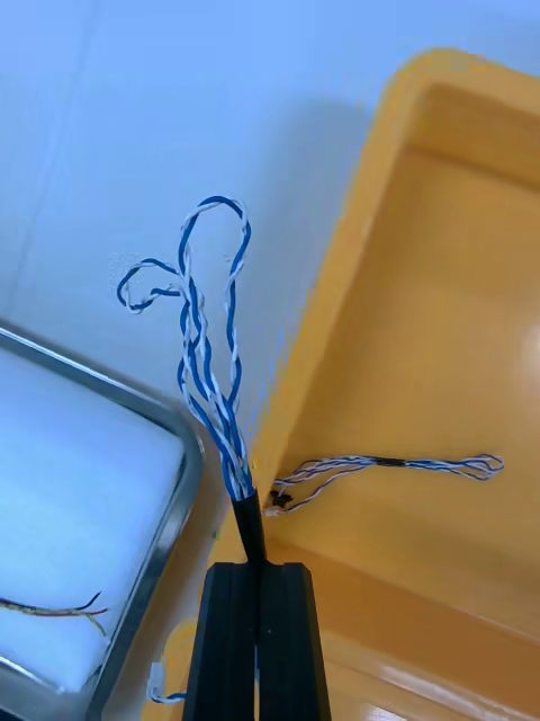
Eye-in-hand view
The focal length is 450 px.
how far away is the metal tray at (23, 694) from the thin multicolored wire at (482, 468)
Approx. 0.360 m
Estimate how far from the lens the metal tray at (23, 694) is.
Approx. 0.319 m
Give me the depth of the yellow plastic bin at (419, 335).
Approx. 0.278 m
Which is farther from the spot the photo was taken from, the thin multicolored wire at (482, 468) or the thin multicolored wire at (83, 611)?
The thin multicolored wire at (83, 611)
